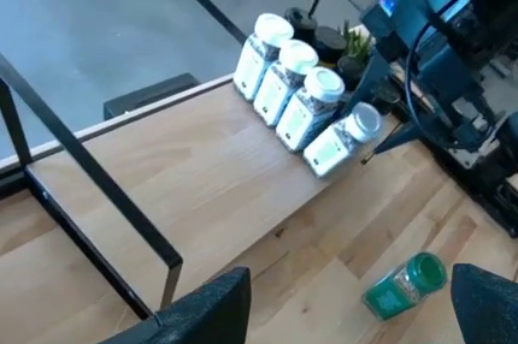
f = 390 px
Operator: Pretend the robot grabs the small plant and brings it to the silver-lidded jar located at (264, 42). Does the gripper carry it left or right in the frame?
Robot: left
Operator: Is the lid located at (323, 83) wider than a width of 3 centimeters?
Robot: Yes.
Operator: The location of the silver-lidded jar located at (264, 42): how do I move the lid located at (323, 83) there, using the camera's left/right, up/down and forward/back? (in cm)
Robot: left 6.8, up 5.3, forward 1.4
